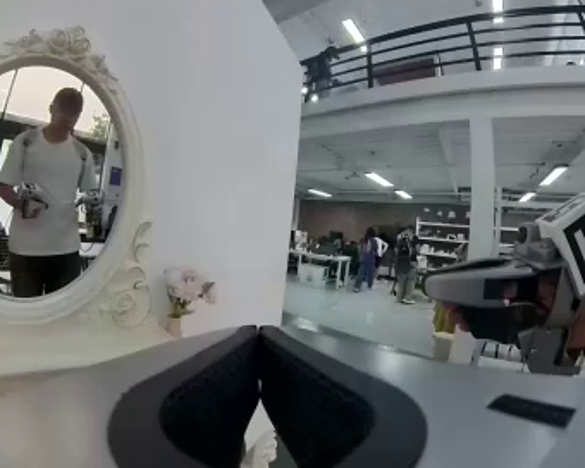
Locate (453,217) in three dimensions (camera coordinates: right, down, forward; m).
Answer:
(3.028, -0.246, 4.556)

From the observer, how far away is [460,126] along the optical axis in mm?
2491

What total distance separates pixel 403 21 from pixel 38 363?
15.665 ft

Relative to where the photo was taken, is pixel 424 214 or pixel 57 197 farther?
pixel 424 214

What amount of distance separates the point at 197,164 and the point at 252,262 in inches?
18.11

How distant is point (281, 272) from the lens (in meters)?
1.23

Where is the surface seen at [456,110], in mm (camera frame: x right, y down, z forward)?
(1747, -1219, 2319)

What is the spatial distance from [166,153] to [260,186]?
442 mm

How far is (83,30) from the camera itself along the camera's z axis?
1.225ft

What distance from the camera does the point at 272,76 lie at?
1018 millimetres

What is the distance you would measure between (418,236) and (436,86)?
3107mm

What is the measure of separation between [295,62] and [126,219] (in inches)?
44.25

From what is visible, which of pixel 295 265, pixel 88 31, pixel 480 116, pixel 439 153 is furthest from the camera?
pixel 295 265

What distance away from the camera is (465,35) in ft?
7.51

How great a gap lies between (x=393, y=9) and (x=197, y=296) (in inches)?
172.35

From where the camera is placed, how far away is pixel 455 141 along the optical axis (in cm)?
308.8

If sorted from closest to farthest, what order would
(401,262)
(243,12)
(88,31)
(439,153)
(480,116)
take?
(88,31) < (243,12) < (480,116) < (439,153) < (401,262)

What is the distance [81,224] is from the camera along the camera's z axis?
52.1 cm

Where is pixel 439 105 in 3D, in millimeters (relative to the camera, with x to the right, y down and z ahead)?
(1618, -1322, 2423)

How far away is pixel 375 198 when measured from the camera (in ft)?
16.80

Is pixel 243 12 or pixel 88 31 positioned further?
pixel 243 12

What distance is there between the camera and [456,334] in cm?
232.9

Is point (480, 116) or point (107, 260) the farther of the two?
point (480, 116)
